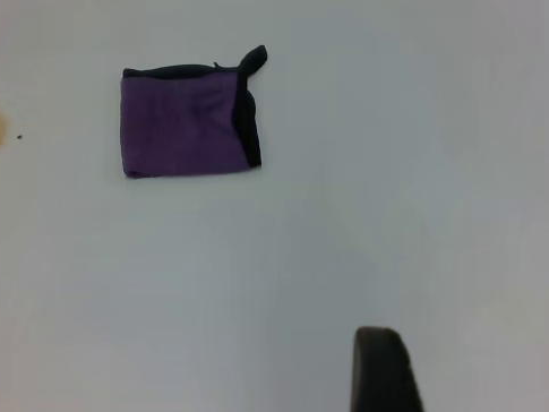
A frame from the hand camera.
Question: From where the camera is, is the spot at pixel (315, 128) the more distant one compared to the spot at pixel (134, 312)?
Answer: Yes.

Question: How far is the spot at pixel (335, 94) from me, looking through this camera? Answer in m. Roughly is fine.
Answer: About 0.60 meters from the camera.

Question: what is distance of the spot at pixel (412, 247) to the camera
Answer in m. Roughly is fine.
Answer: Estimated at 0.52 meters.

Question: the spot at pixel (271, 9) or the spot at pixel (245, 286) nearer to camera
Answer: The spot at pixel (245, 286) is the nearer one.

Question: How distant is the spot at pixel (315, 128) from the spot at pixel (245, 286)? Answer in m. Roughly is fine.
Answer: I'd say 0.16 meters.

